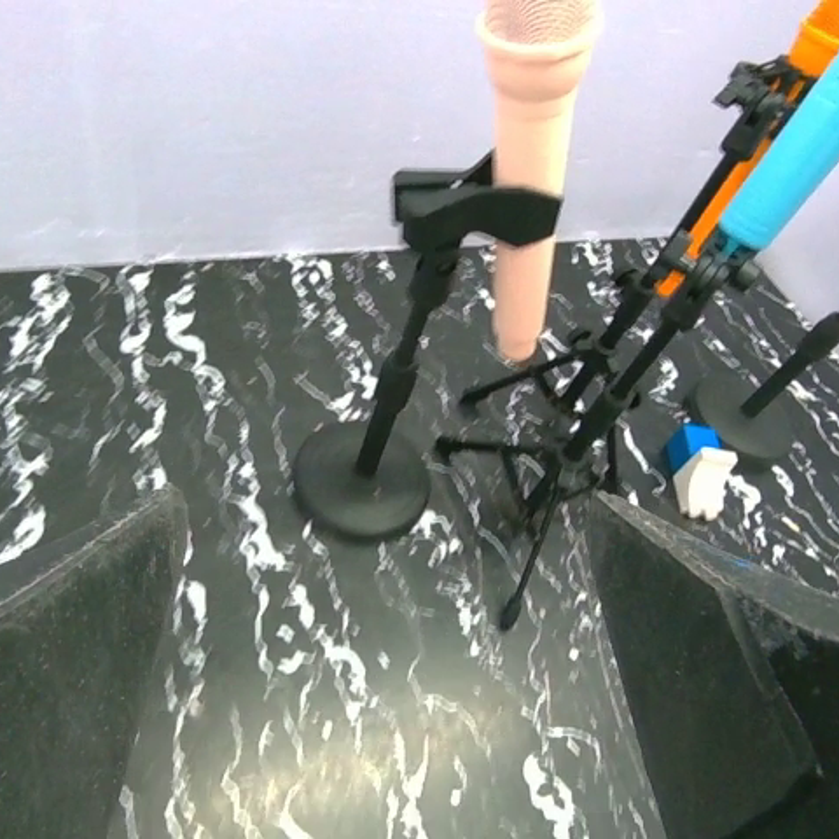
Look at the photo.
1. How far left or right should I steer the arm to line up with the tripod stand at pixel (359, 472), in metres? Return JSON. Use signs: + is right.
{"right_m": -0.026}
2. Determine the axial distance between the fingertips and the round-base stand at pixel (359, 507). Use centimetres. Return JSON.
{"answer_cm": 20.7}
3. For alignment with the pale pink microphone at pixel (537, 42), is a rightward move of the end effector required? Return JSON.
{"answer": true}
